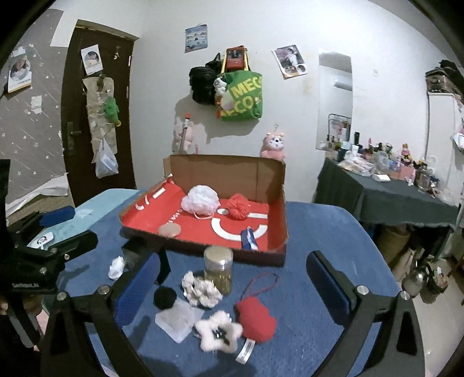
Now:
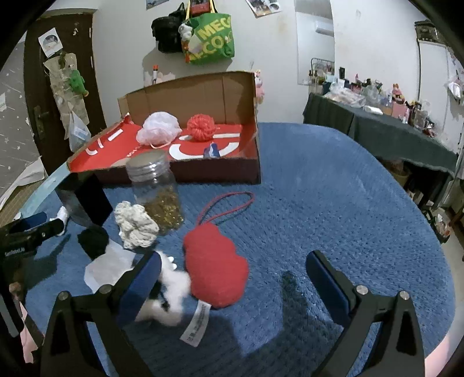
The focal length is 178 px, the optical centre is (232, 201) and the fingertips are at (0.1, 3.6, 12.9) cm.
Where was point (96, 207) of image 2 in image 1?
[162, 270]
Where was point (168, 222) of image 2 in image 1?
[224, 291]
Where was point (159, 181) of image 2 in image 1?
[224, 270]
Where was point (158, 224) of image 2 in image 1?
[221, 294]
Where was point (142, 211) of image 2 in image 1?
[213, 286]
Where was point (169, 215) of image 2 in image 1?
[225, 288]
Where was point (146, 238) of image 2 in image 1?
[212, 302]
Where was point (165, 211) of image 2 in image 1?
[224, 286]
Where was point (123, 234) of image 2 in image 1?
[189, 295]
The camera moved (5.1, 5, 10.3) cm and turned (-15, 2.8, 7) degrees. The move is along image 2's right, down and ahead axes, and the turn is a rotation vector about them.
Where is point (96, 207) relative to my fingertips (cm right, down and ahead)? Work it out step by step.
Same point in image 1: (162, 270)
Lens distortion: too large to triangulate
Depth: about 17.6 cm
Right of the camera: about -17.1 cm
Down from the camera: about 0.8 cm
From the fingertips = (right, down, depth) - fingertips = (-17.1, 0.8, 17.6) - (0.1, 3.6, 12.9) = (-17.2, -2.8, 4.7) cm
Between the fingers? no
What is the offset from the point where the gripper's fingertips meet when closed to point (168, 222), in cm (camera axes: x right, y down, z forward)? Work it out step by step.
Same point in image 1: (224, 291)
Lens distortion: small
Corrected for the turn = (224, 291) rotated by (15, -2.8, -7) degrees = (224, 239)
Shift in x = 224 - 168 = 56 px
Pixels from centre = 224 - 232 = -8 px
Depth = (focal length * move right - pixels from centre * move ahead) / shift = (178 * 5.1 - (-8) * 10.3) / 56 = (907.8 - (-82.4)) / 56 = 990.2 / 56 = 17.7 cm
Right of the camera: about -6.7 cm
Down from the camera: about 2.2 cm
From the fingertips = (right, down, depth) - fingertips = (-6.7, 2.2, 17.7) - (0.1, 3.6, 12.9) = (-6.8, -1.4, 4.8) cm
Between the fingers? no
